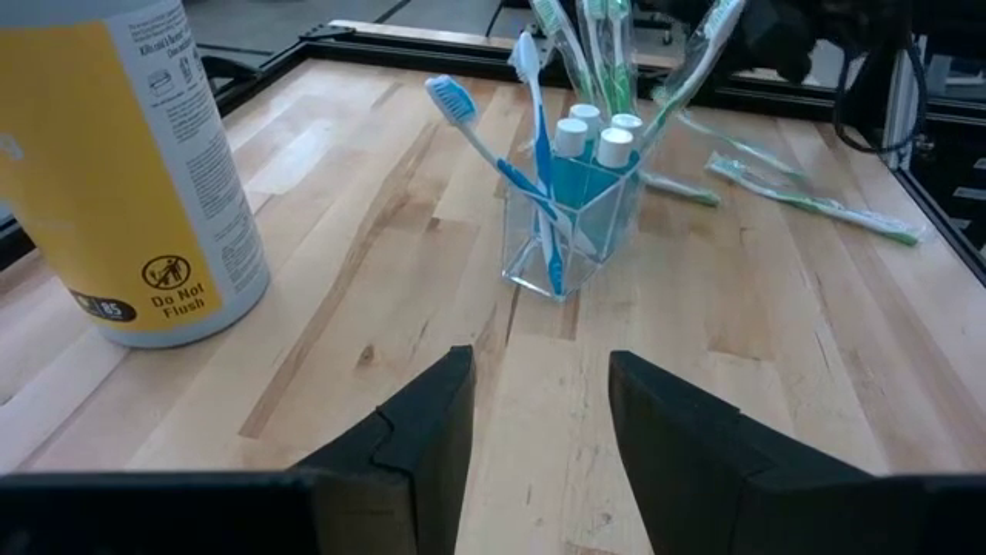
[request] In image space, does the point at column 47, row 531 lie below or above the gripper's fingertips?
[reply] below
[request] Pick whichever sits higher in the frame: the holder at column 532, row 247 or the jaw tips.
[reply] the holder at column 532, row 247
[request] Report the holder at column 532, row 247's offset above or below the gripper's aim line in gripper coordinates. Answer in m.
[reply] down: 0.048
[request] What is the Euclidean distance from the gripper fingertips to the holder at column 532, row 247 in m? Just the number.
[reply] 0.269
